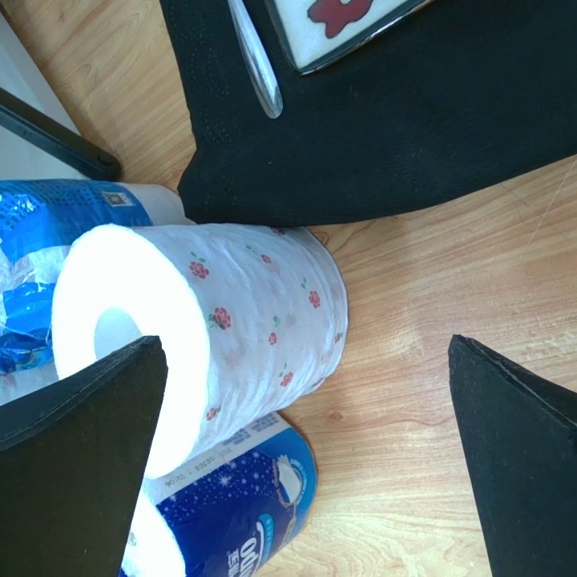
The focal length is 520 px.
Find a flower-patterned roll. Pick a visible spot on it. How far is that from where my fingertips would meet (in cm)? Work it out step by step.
Where the fingertips would meet: at (304, 346), depth ≈ 14.9 cm
Flower-patterned roll: at (229, 289), depth ≈ 21.7 cm
Forward = object depth − fingertip depth = 21.7 − 14.9 = 6.8 cm
Right of the fingertips ≈ -3.2 cm
Down from the fingertips ≈ -1.6 cm
Distance = √(forward² + right² + down²) = √(6.8² + (-3.2)² + (-1.6)²) = 7.7 cm
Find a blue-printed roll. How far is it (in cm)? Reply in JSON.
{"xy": [226, 515], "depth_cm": 24.8}
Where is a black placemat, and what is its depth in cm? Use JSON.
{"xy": [503, 82], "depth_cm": 21.9}
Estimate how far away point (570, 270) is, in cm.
22.7
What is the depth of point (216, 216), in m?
0.285
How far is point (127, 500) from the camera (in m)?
0.119
